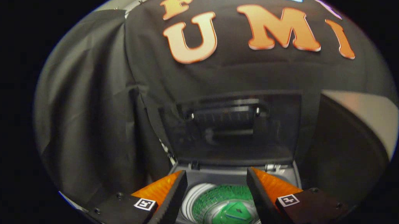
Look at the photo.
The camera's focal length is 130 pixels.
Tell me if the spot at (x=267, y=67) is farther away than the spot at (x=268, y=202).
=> Yes.
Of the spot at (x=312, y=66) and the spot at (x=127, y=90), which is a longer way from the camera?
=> The spot at (x=127, y=90).
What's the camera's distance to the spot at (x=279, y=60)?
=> Approx. 42.1 cm.
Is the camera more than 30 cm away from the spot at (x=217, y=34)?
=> Yes.
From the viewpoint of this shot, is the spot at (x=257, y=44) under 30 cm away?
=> No.
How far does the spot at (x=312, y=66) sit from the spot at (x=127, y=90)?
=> Approx. 94.1 cm.
